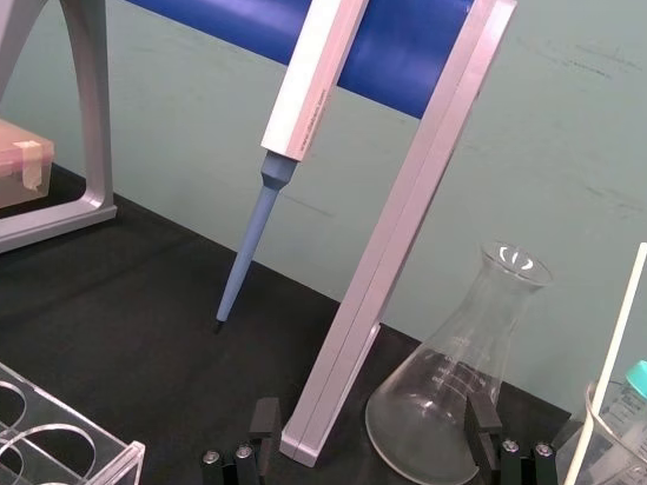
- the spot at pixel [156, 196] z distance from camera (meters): 0.832
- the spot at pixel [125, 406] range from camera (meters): 0.275
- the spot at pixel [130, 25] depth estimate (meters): 0.740
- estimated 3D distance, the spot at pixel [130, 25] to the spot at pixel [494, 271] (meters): 0.724
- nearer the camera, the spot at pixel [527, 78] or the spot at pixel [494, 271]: spot at pixel [494, 271]
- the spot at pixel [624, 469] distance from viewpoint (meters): 0.228
